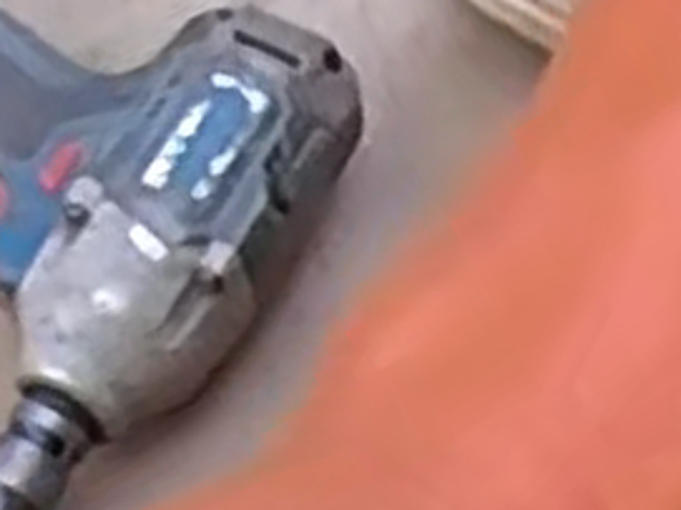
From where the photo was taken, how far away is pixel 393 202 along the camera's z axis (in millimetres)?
559

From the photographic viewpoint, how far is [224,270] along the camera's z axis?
0.48 metres

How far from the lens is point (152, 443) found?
0.50m

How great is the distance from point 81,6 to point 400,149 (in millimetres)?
115

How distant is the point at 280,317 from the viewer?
52.5 cm

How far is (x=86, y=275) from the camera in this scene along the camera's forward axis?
47.6cm

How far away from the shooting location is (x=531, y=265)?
0.23m

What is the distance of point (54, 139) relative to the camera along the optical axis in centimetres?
50.8

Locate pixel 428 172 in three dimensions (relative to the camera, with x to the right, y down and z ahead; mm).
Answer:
(26, -25, 570)

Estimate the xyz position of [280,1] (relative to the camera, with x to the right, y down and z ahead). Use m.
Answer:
(-0.019, -0.081, 0.601)

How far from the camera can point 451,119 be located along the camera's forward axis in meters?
0.58

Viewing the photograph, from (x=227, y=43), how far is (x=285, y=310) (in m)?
0.08

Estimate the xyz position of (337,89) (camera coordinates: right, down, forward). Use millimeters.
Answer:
(-1, -46, 519)

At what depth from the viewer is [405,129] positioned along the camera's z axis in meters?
0.57
